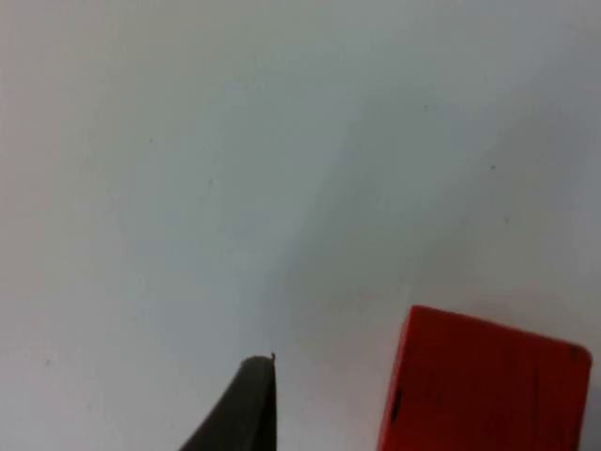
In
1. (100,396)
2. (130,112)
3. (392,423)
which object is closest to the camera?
(392,423)

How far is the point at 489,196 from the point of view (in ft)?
0.720

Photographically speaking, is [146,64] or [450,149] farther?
[146,64]

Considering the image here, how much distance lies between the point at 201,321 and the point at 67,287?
58 millimetres

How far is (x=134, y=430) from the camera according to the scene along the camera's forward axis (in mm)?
215

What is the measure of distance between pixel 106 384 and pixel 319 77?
15.0 cm

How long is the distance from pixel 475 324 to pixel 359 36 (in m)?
0.140

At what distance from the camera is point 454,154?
225 millimetres

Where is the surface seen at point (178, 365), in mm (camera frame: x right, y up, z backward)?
(-46, -47, -219)

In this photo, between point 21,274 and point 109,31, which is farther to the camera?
point 109,31

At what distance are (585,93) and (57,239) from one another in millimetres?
219

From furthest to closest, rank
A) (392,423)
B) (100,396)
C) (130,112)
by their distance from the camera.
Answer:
1. (130,112)
2. (100,396)
3. (392,423)

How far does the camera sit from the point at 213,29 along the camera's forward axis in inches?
9.97

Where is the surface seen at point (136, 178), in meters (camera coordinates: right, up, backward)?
(-0.068, 0.026, -0.241)

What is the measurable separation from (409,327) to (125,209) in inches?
5.26

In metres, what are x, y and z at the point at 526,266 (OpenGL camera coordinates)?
(0.083, -0.009, -0.211)

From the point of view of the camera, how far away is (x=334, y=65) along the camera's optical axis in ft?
0.792

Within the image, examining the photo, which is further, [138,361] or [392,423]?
[138,361]

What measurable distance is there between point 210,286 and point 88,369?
0.186ft

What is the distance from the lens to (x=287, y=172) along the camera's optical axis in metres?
0.233

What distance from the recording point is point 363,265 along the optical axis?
0.720 ft

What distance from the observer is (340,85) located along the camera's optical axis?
0.239 m

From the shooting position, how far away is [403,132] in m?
0.230
